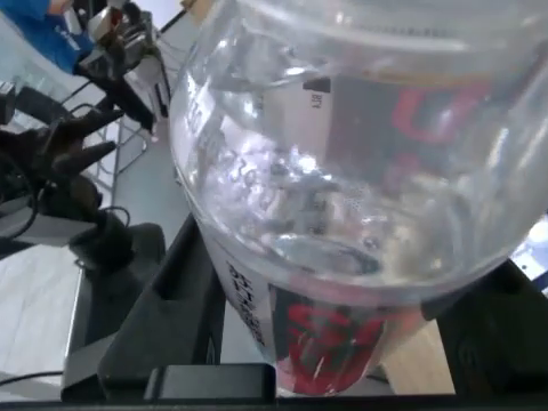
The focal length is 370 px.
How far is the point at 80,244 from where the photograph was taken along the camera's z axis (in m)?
0.573

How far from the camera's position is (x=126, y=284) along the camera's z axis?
0.602m

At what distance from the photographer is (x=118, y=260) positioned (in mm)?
620

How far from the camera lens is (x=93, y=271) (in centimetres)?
62.8

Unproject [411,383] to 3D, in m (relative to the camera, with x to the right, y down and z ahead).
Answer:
(0.136, 0.175, 0.359)

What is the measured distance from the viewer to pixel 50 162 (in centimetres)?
48.5

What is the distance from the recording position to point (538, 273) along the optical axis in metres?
0.293

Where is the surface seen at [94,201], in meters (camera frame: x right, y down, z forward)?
(-0.270, -0.006, 0.568)

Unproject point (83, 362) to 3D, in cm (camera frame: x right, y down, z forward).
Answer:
(-25.7, 21.3, 51.0)

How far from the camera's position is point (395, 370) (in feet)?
1.229

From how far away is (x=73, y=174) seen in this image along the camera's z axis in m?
0.502

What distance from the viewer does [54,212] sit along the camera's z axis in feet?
1.718
